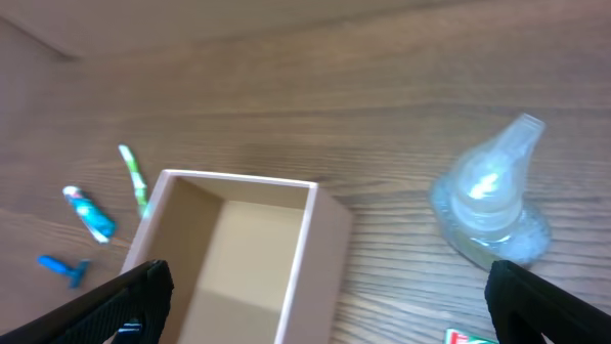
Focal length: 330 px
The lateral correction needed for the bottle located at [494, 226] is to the right.
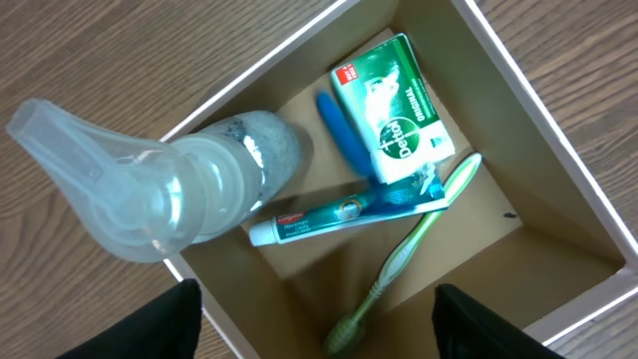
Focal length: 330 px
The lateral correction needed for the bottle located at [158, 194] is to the left.
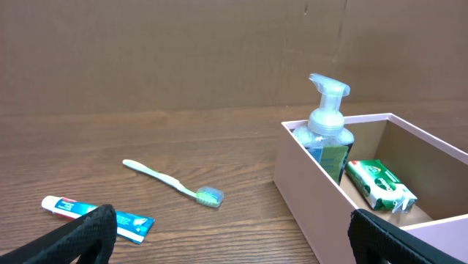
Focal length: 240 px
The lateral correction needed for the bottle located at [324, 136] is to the right.
